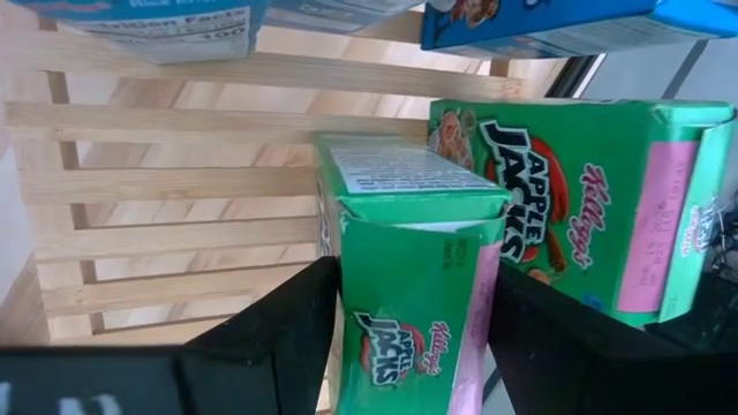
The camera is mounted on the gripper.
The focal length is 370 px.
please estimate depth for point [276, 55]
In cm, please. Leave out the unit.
17.0
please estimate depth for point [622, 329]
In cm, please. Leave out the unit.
6.4
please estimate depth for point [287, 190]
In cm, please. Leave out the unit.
19.2
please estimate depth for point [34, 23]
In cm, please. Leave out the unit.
13.8
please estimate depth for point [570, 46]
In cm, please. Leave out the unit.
14.1
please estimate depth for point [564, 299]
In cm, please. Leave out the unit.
7.7
